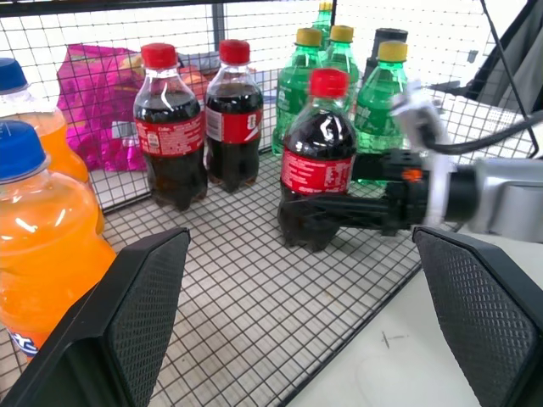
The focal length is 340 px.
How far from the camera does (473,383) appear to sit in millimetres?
74

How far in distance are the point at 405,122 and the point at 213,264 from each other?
0.191 metres

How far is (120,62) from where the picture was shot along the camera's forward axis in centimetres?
41.9

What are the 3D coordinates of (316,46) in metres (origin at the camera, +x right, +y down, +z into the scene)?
(0.051, -0.180, 0.379)

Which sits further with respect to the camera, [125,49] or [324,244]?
[125,49]

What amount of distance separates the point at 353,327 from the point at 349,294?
1.20 inches

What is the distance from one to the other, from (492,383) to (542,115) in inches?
8.57

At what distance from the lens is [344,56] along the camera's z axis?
16.77 inches

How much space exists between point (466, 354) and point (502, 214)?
191mm

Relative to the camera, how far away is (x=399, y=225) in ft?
0.853

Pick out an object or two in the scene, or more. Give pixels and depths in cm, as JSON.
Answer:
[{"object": "bottle", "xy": [316, 165], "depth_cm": 26.1}]

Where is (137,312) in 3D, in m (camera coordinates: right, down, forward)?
(-0.027, 0.022, 0.068)

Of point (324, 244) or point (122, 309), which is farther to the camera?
point (324, 244)

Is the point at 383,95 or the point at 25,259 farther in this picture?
the point at 383,95

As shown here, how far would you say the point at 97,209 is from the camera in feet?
0.587

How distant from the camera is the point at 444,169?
0.770 ft

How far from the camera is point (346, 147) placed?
0.852 feet

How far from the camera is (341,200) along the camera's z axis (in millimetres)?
264
